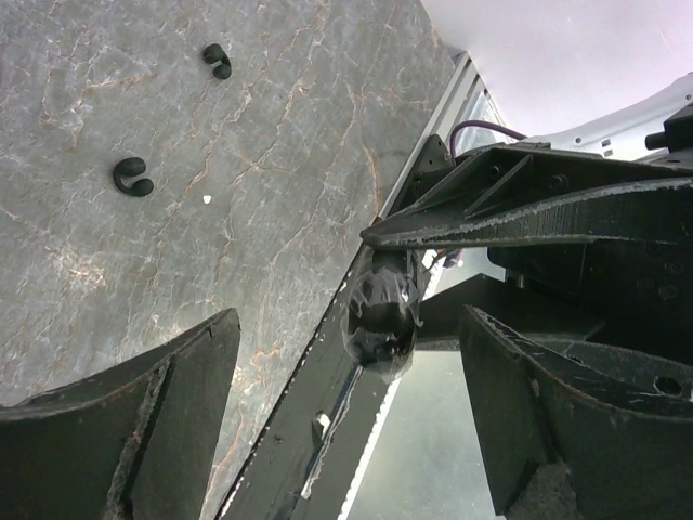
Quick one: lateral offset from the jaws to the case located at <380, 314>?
right by 0.4 inches
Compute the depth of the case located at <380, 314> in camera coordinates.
approx. 5.3 inches
